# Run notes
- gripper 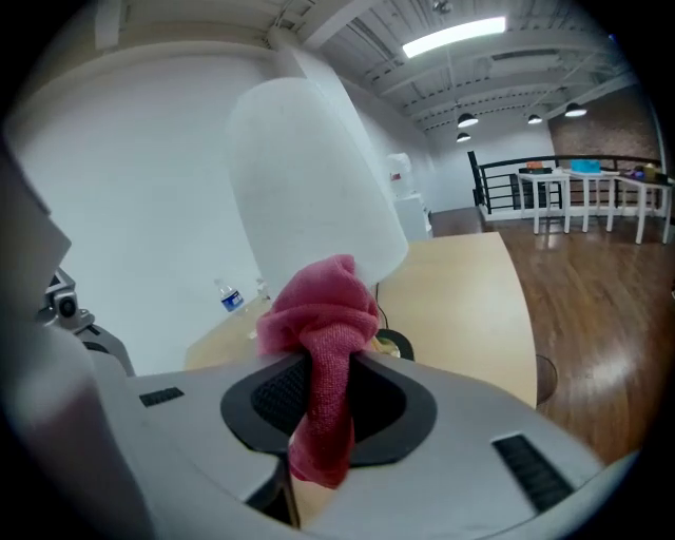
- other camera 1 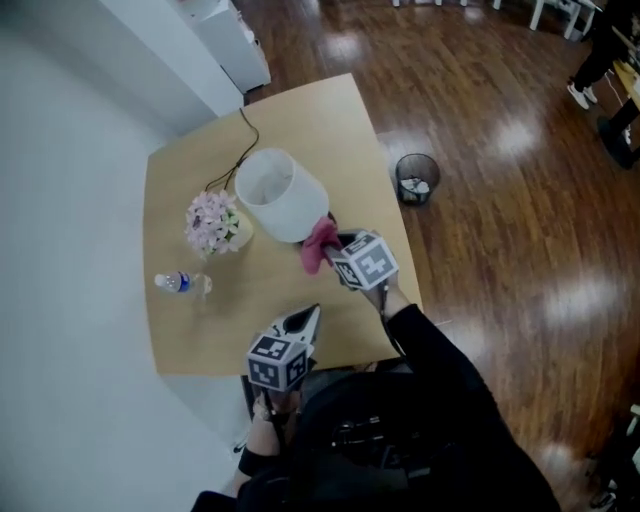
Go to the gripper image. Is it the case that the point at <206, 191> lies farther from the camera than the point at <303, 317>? yep
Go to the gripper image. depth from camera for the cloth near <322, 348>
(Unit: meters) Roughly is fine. The camera is 0.08 meters from the cloth near <322, 348>.
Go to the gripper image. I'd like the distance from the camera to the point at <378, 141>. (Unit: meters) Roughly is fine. About 2.14 meters.
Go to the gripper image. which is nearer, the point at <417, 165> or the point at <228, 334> The point at <228, 334> is closest.
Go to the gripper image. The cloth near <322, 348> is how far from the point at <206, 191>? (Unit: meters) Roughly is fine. approx 0.95 meters
